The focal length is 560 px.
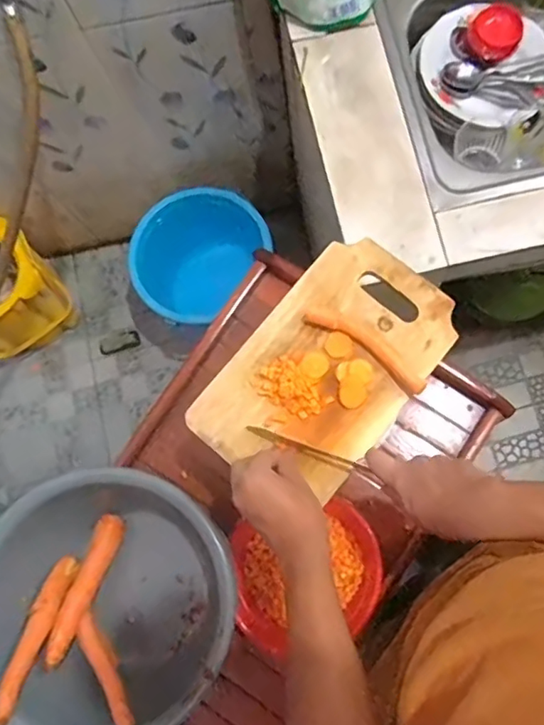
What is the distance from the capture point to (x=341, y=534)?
0.745 m

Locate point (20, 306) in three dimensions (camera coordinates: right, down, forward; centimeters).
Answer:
(-56.3, -12.3, 133.1)

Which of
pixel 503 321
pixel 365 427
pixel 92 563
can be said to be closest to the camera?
pixel 365 427

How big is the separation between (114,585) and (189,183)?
0.905 m

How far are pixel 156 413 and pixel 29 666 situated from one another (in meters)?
0.350

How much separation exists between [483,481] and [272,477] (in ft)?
0.634

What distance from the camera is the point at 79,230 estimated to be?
1.467 m

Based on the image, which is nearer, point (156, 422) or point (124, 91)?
point (156, 422)

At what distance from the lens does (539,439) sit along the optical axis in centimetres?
135.5

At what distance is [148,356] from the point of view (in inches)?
58.71

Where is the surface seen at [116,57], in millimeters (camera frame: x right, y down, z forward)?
(-249, -493, 963)

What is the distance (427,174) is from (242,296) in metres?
0.322

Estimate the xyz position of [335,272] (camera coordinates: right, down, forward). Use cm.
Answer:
(7.5, -10.3, 64.5)

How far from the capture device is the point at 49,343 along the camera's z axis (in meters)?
1.518

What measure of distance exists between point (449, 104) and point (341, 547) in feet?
2.246

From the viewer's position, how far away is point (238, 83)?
1.054m

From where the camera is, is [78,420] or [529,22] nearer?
[529,22]

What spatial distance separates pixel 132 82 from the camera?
1.016 metres

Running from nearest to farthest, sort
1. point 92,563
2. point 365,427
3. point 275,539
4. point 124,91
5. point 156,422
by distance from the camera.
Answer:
point 275,539 < point 365,427 < point 92,563 < point 156,422 < point 124,91

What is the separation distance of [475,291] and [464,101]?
590 mm

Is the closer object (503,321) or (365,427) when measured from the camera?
(365,427)

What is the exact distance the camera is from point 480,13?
2.743ft

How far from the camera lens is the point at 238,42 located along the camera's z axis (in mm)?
965
